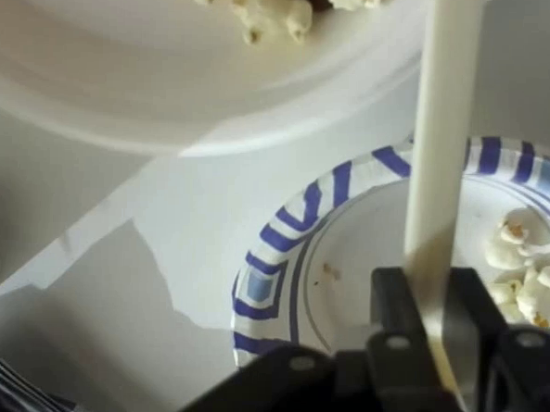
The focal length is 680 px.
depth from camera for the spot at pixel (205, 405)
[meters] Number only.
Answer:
0.107
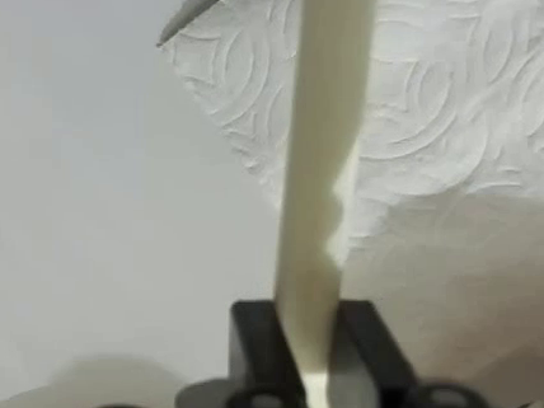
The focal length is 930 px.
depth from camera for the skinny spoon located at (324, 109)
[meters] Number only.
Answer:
0.155
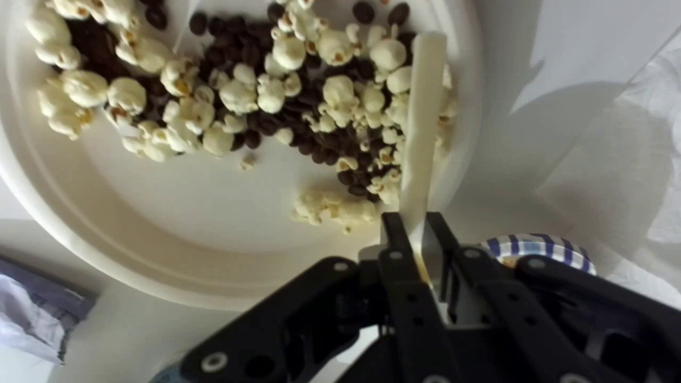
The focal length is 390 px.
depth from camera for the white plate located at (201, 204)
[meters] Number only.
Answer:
0.219
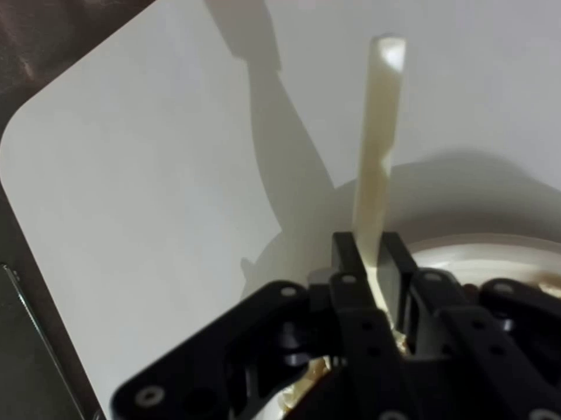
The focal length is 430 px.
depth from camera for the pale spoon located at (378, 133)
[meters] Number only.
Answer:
0.149
